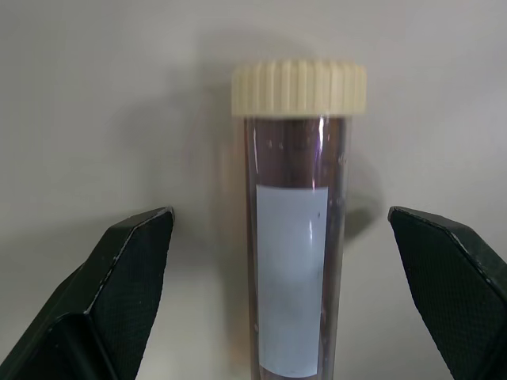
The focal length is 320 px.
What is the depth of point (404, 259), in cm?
9.2
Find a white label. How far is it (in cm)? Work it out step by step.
Position in the image: (291, 214)
Endpoints: (257, 280), (321, 283)
Size in the image = sqrt((321 - 257)**2 + (283 - 280)**2) = 64 px
True size ~ 1.7 cm
Distance = focal length * true size / size in the image = 320 * 1.7 / 64 = 8.5 cm
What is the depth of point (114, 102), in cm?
9.6
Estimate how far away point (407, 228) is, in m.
0.09
